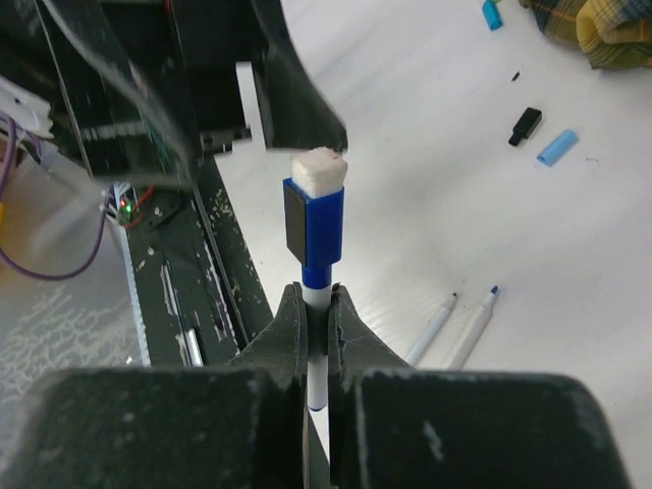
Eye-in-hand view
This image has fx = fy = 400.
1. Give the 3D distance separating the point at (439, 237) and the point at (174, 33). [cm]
24.7
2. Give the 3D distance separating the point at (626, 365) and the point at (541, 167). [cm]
15.8
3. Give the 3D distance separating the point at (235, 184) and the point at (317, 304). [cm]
38.9
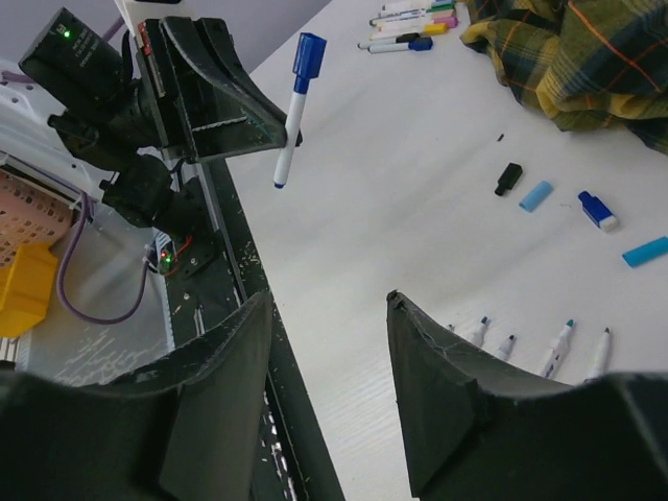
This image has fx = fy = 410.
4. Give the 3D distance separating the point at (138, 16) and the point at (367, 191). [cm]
29.2
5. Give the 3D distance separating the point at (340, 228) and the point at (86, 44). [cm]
29.9
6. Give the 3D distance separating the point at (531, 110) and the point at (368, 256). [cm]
22.9
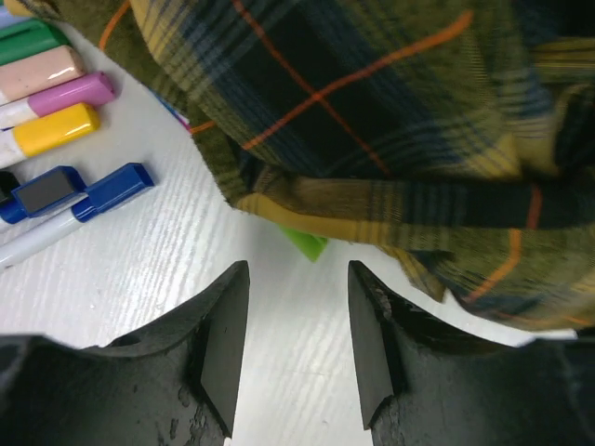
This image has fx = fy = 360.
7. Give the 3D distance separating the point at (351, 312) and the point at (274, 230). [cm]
5.6
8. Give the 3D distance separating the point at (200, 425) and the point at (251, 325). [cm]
9.7
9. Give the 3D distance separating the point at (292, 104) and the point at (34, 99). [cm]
11.2
